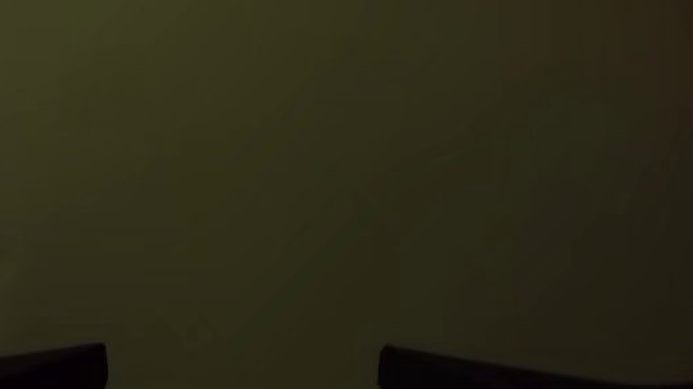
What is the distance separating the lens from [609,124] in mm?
644

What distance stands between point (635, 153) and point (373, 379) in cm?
54.4

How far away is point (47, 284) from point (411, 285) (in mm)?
525

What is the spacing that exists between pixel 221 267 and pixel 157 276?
0.091 meters

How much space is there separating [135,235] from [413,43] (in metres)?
0.472

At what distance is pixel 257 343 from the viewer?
1.923ft

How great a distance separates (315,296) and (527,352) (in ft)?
1.075

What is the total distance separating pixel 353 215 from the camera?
0.605m

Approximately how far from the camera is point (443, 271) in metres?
0.611

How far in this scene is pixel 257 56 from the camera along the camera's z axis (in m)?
0.605

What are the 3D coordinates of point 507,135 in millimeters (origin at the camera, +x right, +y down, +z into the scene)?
(232, -86, 629)

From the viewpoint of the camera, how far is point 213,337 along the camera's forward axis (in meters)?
0.581

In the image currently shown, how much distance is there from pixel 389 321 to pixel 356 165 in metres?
0.211

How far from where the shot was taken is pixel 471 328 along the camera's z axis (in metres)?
0.611

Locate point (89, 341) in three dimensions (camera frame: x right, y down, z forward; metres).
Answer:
(-0.364, 0.212, 0.565)

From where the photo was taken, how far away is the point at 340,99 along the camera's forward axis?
61.2 centimetres

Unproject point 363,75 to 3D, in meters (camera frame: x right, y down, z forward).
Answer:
(0.027, -0.162, 0.616)

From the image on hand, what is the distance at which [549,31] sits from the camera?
64.6 centimetres
